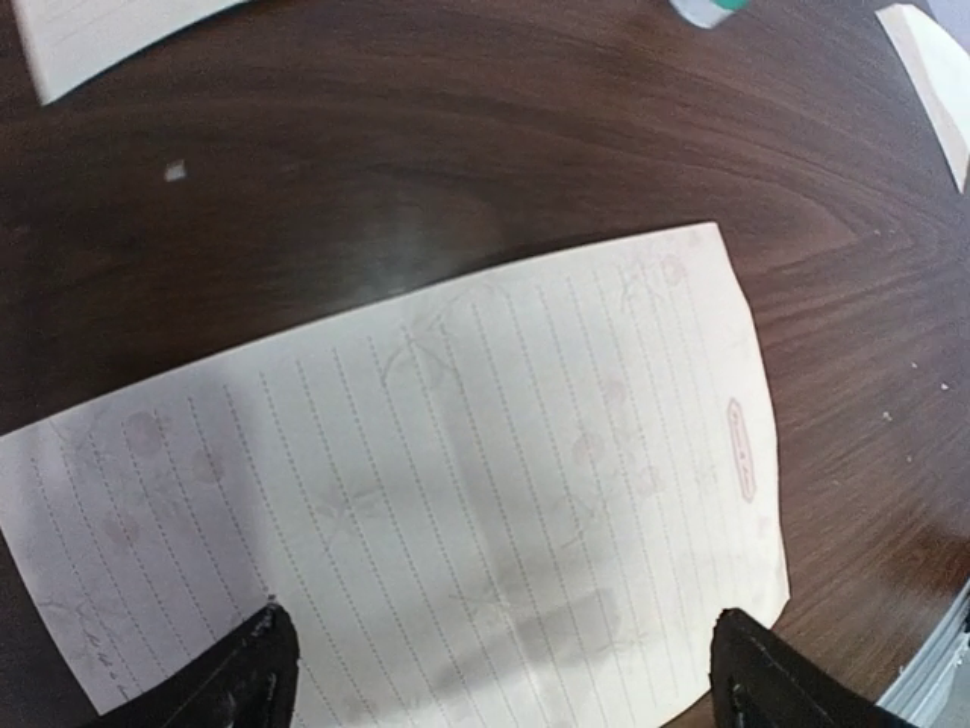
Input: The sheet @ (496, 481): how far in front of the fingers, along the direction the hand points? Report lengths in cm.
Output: About 3.2 cm
